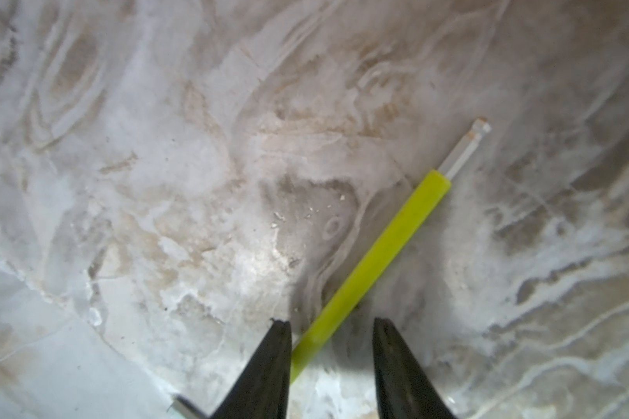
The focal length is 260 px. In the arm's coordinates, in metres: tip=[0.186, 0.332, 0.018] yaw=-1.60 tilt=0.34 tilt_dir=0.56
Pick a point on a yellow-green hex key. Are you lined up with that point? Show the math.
Yellow-green hex key: at (373, 254)
Going straight down, the gripper lands at: (334, 333)
Offset right in the image ≈ 0.013 m
Offset up in the image ≈ 0.029 m
Image right, in the arm's axes = (cos(yaw), sin(yaw)) = (cos(-1.60), sin(-1.60)) = (-0.029, -1.000)
Image up, in the arm's axes = (-sin(yaw), cos(yaw)) = (1.000, -0.029)
Move = offset right · image right + offset up · image up = 0.013 · (-0.029, -1.000) + 0.029 · (1.000, -0.029) = (0.029, -0.014) m
Goal = tip + move = (0.186, 0.332) + (0.029, -0.014) = (0.215, 0.318) m
Length of the move = √(0.029² + (-0.014)²) = 0.032 m
Lined up (within 0.02 m)? 0.032 ≥ 0.02, so no
